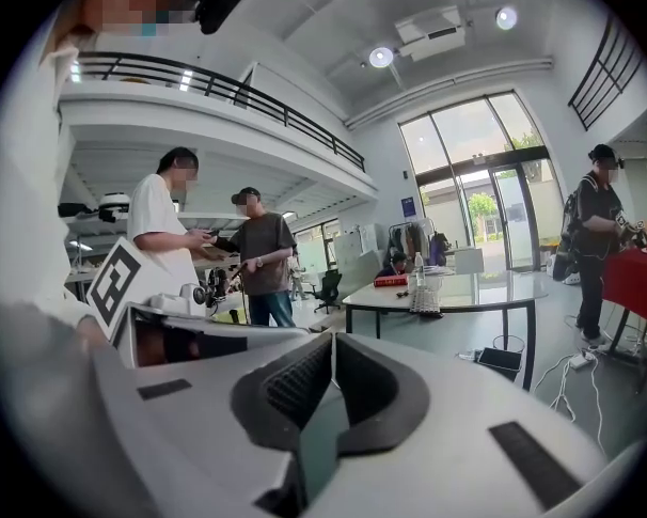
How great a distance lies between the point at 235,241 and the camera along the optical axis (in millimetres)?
1403

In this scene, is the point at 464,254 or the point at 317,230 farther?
the point at 317,230

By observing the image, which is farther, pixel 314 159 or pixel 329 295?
pixel 329 295

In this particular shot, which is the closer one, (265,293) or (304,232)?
(265,293)

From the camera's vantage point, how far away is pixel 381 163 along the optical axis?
12.956 ft

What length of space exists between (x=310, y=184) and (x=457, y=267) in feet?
11.68

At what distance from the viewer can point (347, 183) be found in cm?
307.6

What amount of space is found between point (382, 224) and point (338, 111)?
3.50m

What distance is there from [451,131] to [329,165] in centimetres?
364.4

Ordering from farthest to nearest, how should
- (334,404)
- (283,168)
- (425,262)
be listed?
(425,262), (283,168), (334,404)

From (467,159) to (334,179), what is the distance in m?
3.46

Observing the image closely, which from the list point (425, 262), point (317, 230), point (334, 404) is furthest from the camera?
point (317, 230)

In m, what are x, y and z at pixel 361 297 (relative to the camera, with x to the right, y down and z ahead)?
(0.259, 0.266, 1.077)

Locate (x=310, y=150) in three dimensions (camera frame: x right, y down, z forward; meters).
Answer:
(-0.224, -1.718, 2.260)

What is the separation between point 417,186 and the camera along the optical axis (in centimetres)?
362.7

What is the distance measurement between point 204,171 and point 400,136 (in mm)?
4692

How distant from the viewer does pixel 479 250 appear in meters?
2.50

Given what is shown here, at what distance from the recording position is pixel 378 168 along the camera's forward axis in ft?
13.20

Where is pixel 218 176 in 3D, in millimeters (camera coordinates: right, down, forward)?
(-1859, -1430, 2386)

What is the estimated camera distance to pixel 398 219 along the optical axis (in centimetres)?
382.4

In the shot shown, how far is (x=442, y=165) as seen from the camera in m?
3.19

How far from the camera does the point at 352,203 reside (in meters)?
4.64

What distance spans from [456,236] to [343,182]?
2989mm
